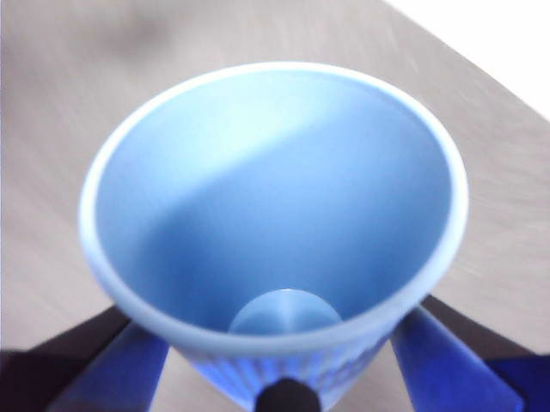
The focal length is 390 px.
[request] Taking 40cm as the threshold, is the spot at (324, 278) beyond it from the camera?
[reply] nope
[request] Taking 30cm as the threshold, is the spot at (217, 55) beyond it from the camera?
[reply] yep
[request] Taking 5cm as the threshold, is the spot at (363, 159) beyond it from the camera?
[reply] yep
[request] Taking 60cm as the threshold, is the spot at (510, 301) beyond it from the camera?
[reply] nope
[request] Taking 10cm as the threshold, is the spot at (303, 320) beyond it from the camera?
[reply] yep
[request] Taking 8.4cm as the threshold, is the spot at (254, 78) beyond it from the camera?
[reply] yep
